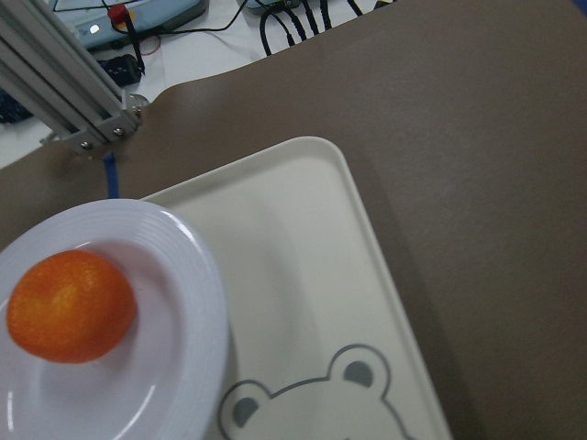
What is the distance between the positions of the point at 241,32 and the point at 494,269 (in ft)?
1.560

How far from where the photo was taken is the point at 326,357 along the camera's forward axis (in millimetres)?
251

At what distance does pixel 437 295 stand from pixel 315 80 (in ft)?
0.666

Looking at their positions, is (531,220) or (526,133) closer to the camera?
(531,220)

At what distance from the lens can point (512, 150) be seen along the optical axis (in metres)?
0.277

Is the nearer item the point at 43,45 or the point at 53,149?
the point at 43,45

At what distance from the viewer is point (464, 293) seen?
24.7cm

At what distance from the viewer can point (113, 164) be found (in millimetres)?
376

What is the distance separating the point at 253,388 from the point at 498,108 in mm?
247

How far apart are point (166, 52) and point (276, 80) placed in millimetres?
317

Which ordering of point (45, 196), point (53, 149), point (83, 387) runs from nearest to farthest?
point (83, 387), point (45, 196), point (53, 149)

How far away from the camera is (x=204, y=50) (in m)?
0.587

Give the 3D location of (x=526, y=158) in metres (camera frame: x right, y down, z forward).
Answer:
(0.149, -0.039, 0.272)

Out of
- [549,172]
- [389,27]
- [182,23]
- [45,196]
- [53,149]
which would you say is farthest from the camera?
[182,23]

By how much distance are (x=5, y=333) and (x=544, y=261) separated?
1.250 feet

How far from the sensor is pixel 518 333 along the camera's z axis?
0.230 meters

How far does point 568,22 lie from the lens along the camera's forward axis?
0.308 metres

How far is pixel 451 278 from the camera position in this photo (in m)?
0.253

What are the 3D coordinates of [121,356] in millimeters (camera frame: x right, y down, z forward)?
(-118, 94, 289)

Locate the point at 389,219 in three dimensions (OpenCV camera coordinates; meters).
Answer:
(0.063, 0.001, 0.281)

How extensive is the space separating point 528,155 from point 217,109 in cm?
24.5

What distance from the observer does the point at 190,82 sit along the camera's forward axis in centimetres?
39.4

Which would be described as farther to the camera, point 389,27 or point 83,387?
point 389,27
